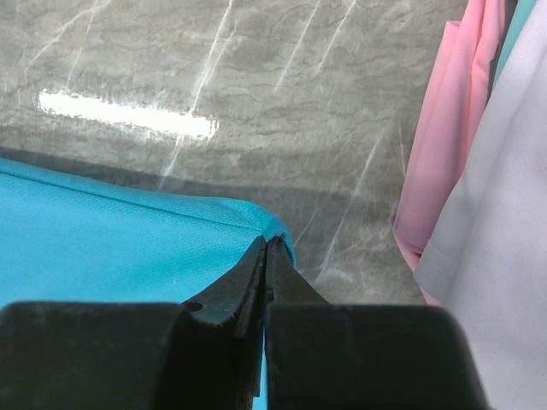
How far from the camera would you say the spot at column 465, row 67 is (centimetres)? 17.7 cm
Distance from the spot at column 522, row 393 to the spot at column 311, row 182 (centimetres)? 14.4 cm
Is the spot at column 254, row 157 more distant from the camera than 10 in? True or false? false
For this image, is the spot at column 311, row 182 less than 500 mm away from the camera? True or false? true
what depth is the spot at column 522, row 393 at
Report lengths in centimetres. 14.4 cm
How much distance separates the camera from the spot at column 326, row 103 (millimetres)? 200 mm
